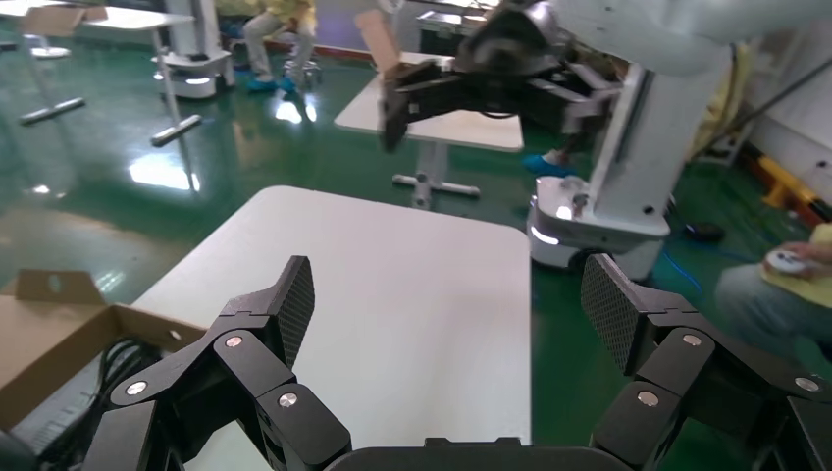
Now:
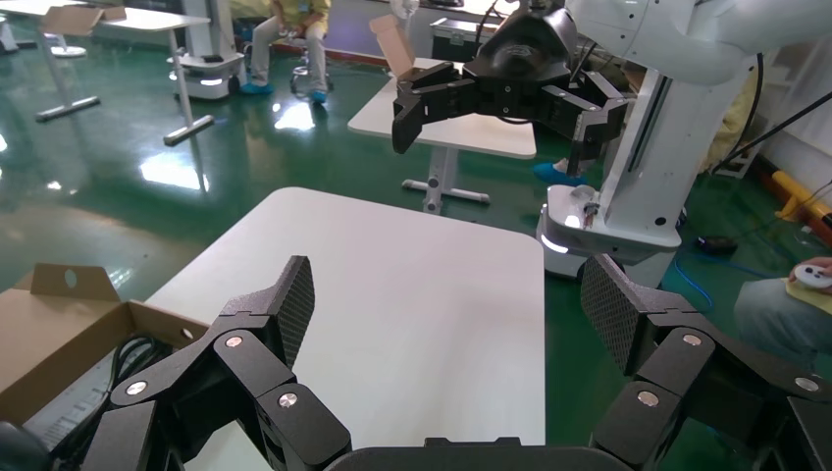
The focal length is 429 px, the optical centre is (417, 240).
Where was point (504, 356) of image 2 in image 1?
[490, 348]
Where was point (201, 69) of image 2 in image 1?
[187, 68]
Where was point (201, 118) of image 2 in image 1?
[188, 117]
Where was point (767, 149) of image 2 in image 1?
[753, 136]
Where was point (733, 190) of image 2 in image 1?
[720, 177]
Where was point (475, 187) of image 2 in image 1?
[465, 181]
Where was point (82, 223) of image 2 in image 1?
[71, 226]
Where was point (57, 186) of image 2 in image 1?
[44, 190]
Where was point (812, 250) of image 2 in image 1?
[798, 235]
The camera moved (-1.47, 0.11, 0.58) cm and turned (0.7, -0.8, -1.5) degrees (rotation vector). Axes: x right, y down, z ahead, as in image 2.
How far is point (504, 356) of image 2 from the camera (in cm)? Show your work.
Match in image 1: (490, 348)
Lens distortion: small
Without the rotation = (490, 348) rotated by (-0.7, 0.8, 1.5) degrees = (493, 356)
Disparity in x = 493 - 504 = -11 px
Pixels from centre = 493 - 417 = 76 px
Depth = (focal length · move right - pixels from centre · move ahead) / disparity = (429 · (-1.47) - 76 · 0.58) / (-11) = (-630.63 - 44.08) / (-11) = -674.71 / (-11) = 61.3 cm
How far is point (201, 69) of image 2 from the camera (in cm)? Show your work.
Match in image 1: (187, 68)
Lens distortion: small
Without the rotation = (187, 68) rotated by (-0.7, 0.8, 1.5) degrees = (200, 69)
Disparity in x = 200 - 201 = -1 px, too small to triangulate
Depth by eye ≈ 344.6 cm
